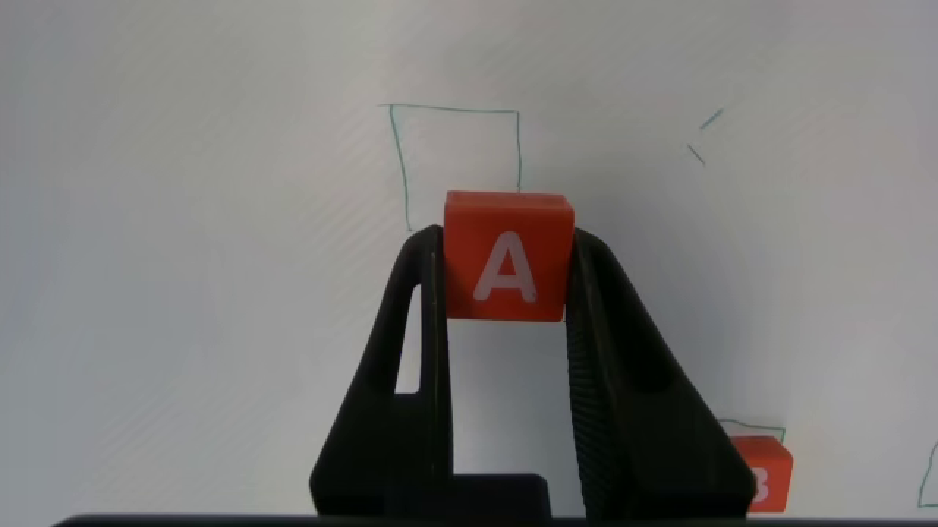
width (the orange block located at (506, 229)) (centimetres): 2.9
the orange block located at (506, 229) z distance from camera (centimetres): 10.7
